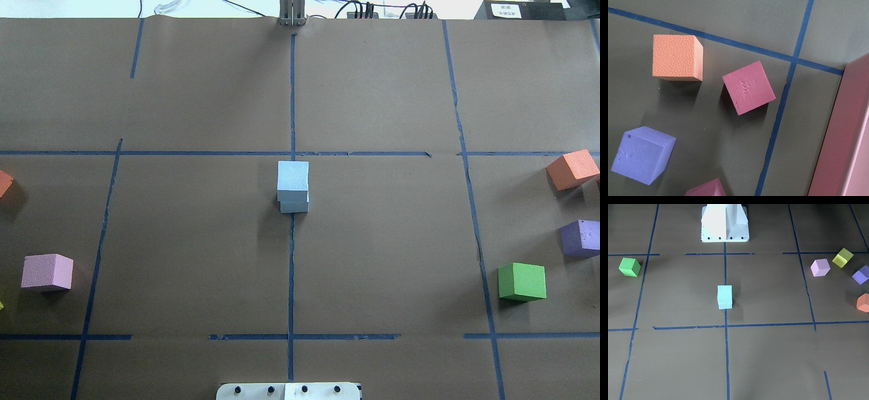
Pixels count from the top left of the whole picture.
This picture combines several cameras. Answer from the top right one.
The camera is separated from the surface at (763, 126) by 33.6 cm.
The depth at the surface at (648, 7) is 33.8 cm.
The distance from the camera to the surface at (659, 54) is 27.8 cm.
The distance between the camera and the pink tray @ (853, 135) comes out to 25.0 cm.
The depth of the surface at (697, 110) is 33.7 cm.
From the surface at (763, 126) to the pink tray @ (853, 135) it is 13.6 cm.
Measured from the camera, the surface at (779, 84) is 33.6 cm away.
